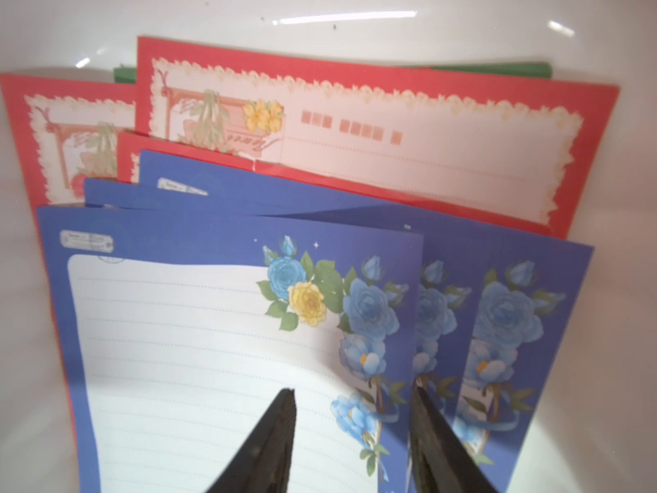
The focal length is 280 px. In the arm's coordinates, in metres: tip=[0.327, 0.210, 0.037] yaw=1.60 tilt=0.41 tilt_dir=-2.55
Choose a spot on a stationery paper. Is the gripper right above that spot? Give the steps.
Stationery paper: at (204, 309)
Spot straight below the gripper: (366, 373)
Error right in the image ≈ -0.068 m
Error up in the image ≈ 0.023 m
Image right, in the arm's axes = (cos(yaw), sin(yaw)) = (cos(1.60), sin(1.60)) = (-0.029, 1.000)
Image up, in the arm's axes = (-sin(yaw), cos(yaw)) = (-1.000, -0.029)
Move = error right * image right + error up * image up = -0.068 * (-0.029, 1.000) + 0.023 * (-1.000, -0.029) = (-0.021, -0.069) m
New position = tip + move = (0.327, 0.210) + (-0.021, -0.069) = (0.306, 0.141) m
Length of the move = sqrt((-0.021)^2 + (-0.069)^2) = 0.072 m
Lined up (within 0.02 m)? 0.072 >= 0.02, so no
